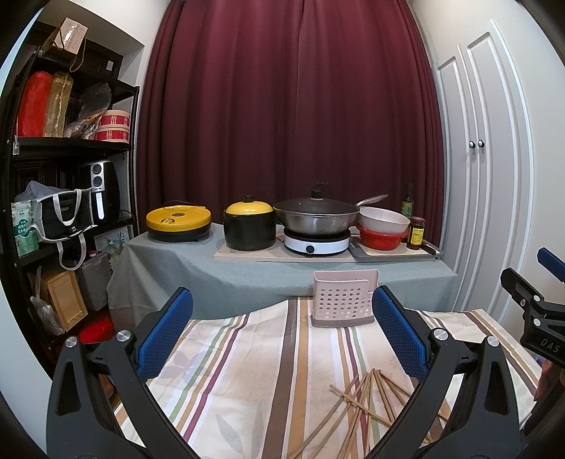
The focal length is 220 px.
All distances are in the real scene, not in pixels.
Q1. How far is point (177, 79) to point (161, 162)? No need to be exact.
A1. It comes to 530 mm.

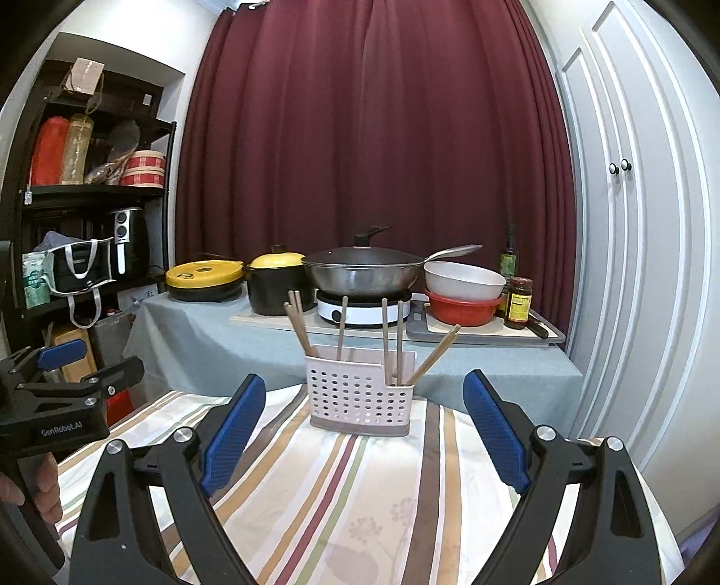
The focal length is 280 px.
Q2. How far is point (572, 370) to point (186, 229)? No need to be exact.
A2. It comes to 1584 mm.

